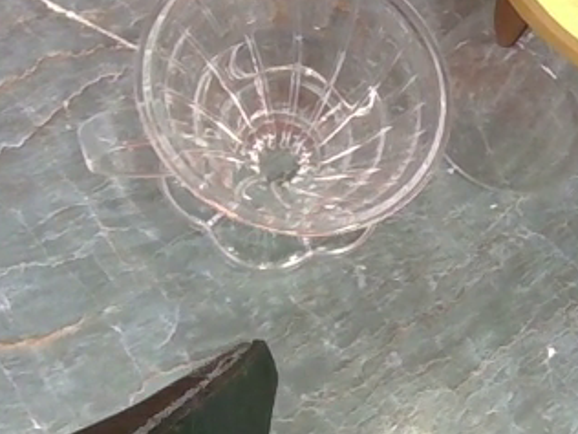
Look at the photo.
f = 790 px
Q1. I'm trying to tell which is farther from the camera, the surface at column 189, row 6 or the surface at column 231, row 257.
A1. the surface at column 231, row 257

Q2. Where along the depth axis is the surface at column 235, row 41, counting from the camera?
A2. approximately 31.2 cm

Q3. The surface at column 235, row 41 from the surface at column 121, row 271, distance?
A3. approximately 10.2 cm

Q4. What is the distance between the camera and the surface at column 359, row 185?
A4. approximately 31.3 cm

